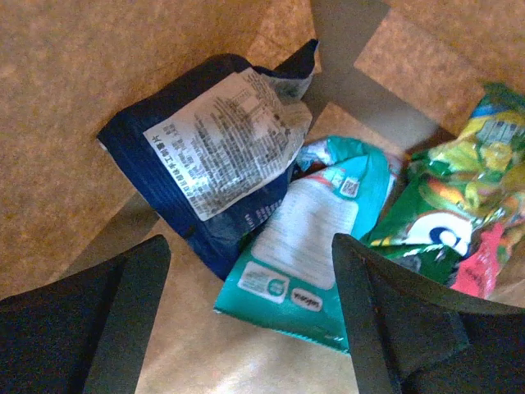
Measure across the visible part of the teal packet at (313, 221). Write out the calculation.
True size: about 13.4 cm
Endpoints: (280, 330), (340, 137)
Apparent size = sqrt((340 - 280)^2 + (330 - 137)^2) = 202 px
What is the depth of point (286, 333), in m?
0.183
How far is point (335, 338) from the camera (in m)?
0.190
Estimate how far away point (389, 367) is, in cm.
8.6
